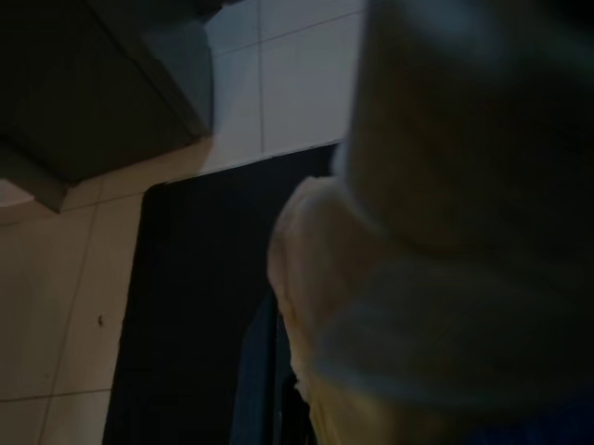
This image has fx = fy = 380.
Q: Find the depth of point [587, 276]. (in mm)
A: Roughly 76 mm.
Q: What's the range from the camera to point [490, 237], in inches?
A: That's 3.4 in.
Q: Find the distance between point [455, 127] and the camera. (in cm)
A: 9.5 cm, roughly.
